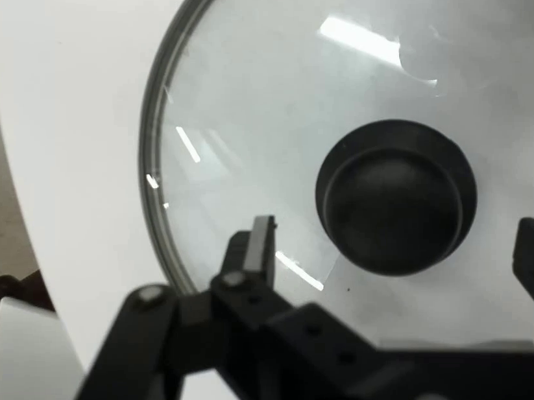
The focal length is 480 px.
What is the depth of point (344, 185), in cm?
16.9
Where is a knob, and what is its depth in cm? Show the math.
Pixel: (391, 201)
Endpoints: (325, 231), (467, 161)
Apparent size = sqrt((467 - 325)**2 + (231 - 161)**2) = 158 px
Real size ~ 5.7 cm
Distance from the camera = focal length * real size / apparent size = 480 * 5.7 / 158 = 17.3 cm
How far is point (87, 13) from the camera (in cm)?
23.9
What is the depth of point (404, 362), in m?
0.084
